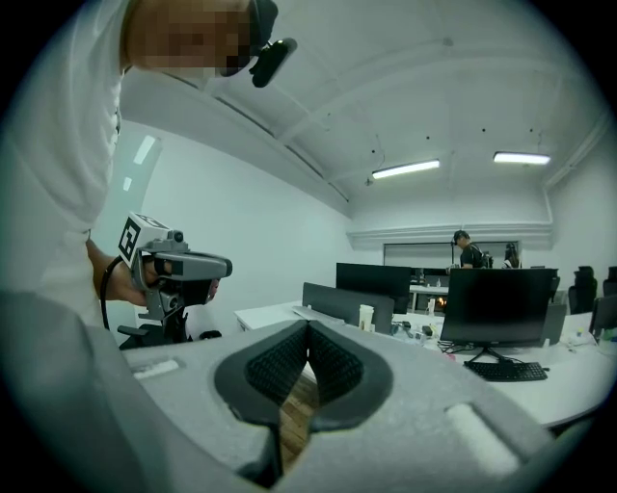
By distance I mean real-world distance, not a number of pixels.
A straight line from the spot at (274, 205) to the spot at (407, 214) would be 3.36 metres long.
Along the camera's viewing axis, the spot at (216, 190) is 1.57 metres out.
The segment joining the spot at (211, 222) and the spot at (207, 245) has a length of 0.27 metres.
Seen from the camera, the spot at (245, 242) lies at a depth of 1.85 metres.
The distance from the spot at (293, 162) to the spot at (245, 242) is 1.93 metres.
